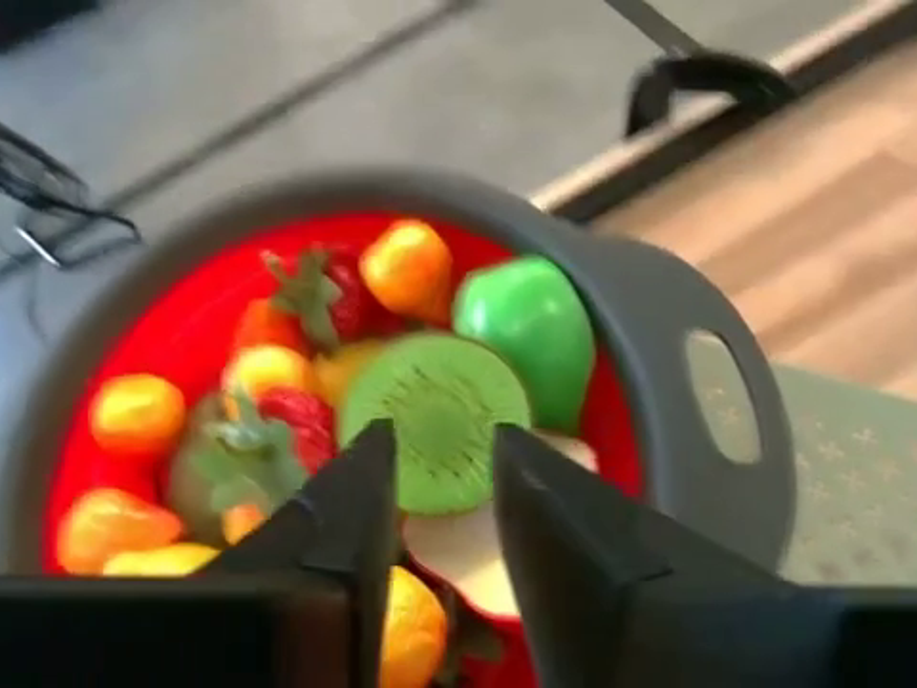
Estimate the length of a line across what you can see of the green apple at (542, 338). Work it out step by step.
True size ≈ 4.6 cm
Endpoints: (481, 269), (586, 389)
Size in pixels = sqrt((586 - 481)^2 + (389 - 269)^2) = 159 px
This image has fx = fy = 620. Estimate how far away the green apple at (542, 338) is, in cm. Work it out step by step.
Depth = focal length * true size / size in pixels = 620 * 4.6 / 159 = 17.9 cm
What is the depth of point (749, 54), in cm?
150.4
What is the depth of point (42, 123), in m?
2.096
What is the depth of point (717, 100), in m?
0.438
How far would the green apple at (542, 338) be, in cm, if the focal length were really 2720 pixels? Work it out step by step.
Depth = focal length * true size / size in pixels = 2720 * 4.6 / 159 = 78.7 cm
